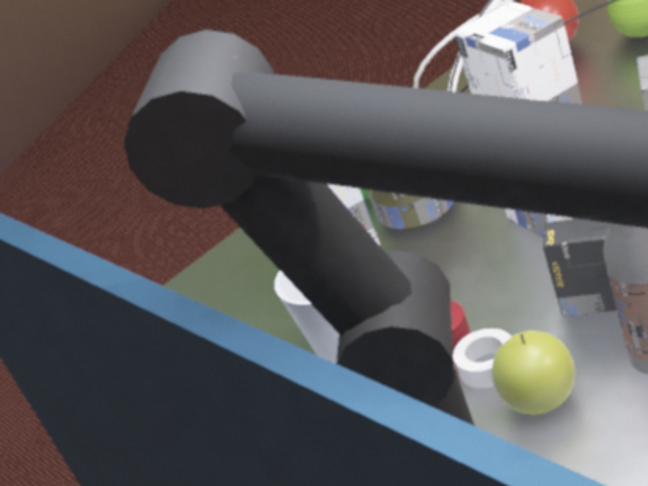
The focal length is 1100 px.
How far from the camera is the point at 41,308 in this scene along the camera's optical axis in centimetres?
87.1

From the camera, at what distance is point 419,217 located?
1092mm

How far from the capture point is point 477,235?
41.74 inches

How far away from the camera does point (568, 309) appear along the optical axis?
0.914 meters

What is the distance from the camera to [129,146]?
0.579 m

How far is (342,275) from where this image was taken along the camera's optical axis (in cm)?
63.3

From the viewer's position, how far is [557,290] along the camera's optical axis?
2.969 ft

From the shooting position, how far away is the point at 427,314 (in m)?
0.652

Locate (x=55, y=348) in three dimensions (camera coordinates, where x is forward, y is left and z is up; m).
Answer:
(0.914, 0.213, -0.084)

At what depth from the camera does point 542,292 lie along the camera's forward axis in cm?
95.7
